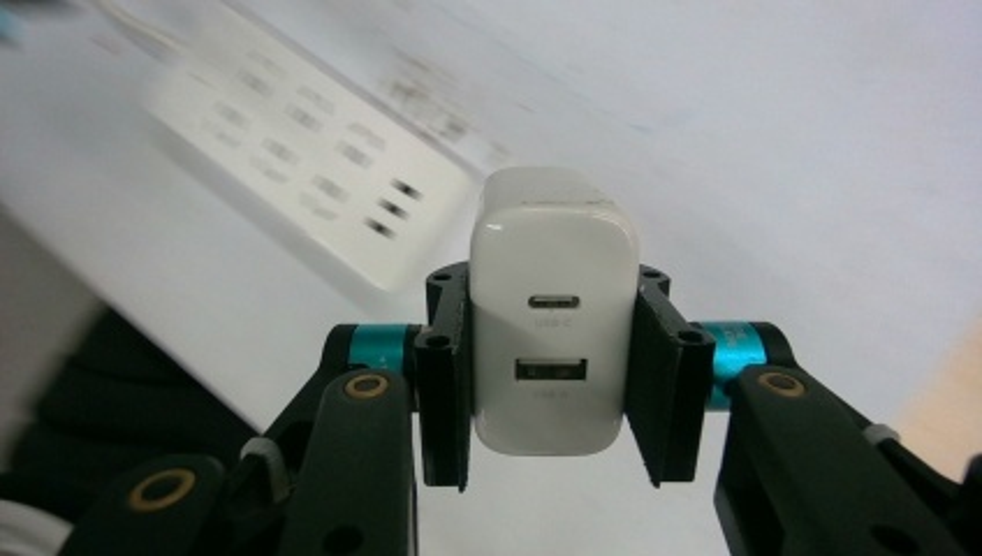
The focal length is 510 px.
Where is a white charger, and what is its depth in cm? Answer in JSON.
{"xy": [554, 239], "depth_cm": 9.1}
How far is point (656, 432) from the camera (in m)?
0.088
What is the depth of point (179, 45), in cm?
35.5
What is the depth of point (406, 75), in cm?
33.2
